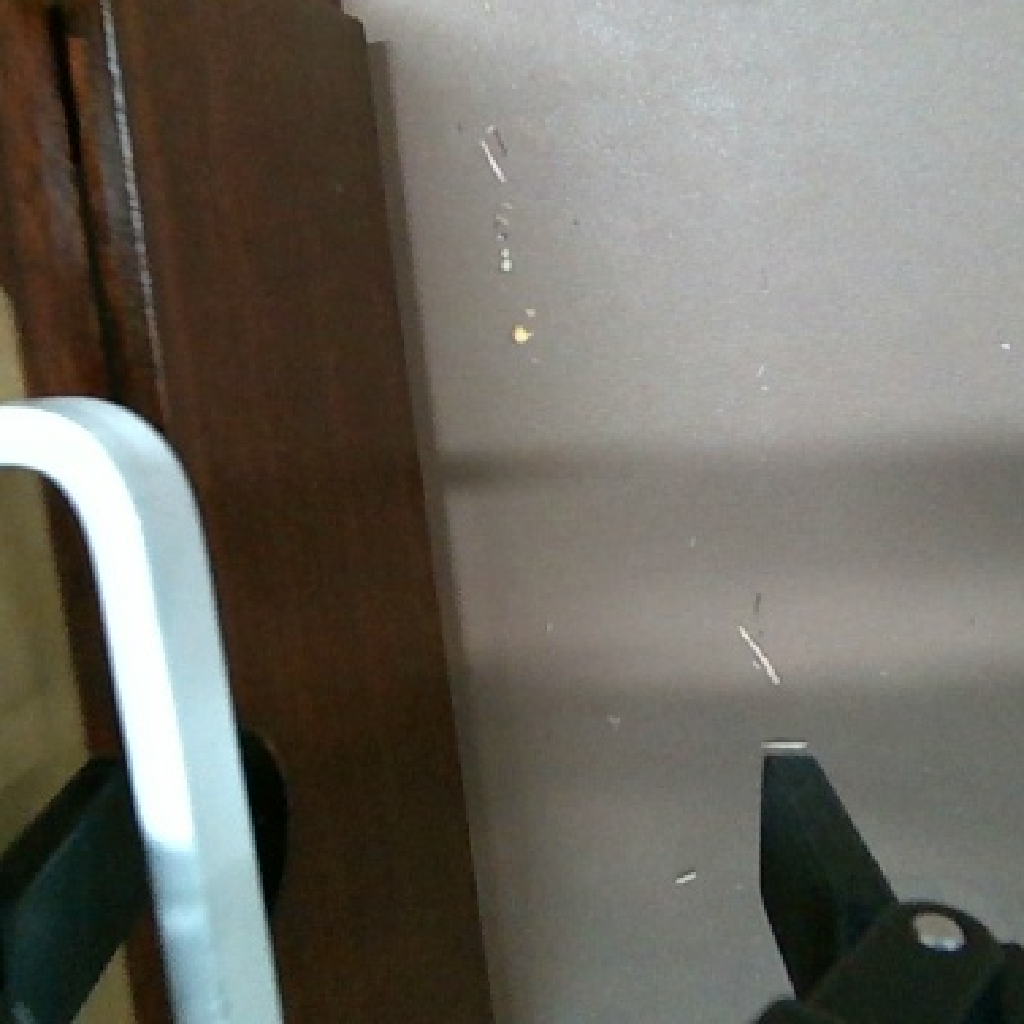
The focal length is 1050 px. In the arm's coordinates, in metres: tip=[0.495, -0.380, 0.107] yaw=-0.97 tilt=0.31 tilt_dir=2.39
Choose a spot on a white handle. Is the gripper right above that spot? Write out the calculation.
White handle: at (98, 453)
Spot straight below the gripper: (610, 561)
Offset right in the picture ≈ -0.031 m
Offset up in the picture ≈ 0.060 m
Picture right, in the arm's axes = (cos(yaw), sin(yaw)) = (cos(-0.97), sin(-0.97)) = (0.565, -0.825)
Picture up, in the arm's axes = (-sin(yaw), cos(yaw)) = (0.825, 0.565)
Move = offset right × picture right + offset up × picture up = -0.031 × (0.565, -0.825) + 0.060 × (0.825, 0.565) = (0.032, 0.059) m
New position = tip + move = (0.495, -0.380) + (0.032, 0.059) = (0.527, -0.321) m
Length of the move = √(0.032² + 0.059²) = 0.067 m
Lined up (within 0.02 m)? 0.067 ≥ 0.02, so no
